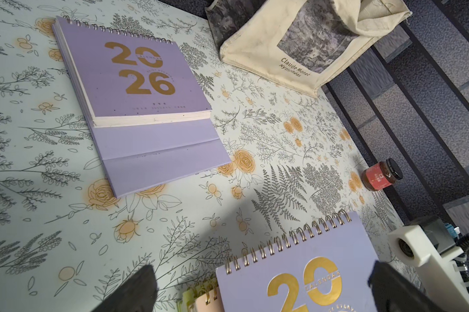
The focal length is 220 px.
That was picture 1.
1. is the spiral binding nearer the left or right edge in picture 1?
left
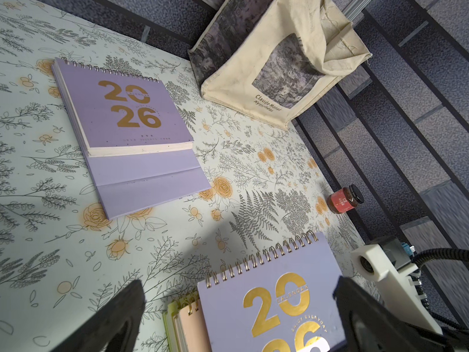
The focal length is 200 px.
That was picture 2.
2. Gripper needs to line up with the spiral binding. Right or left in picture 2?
left
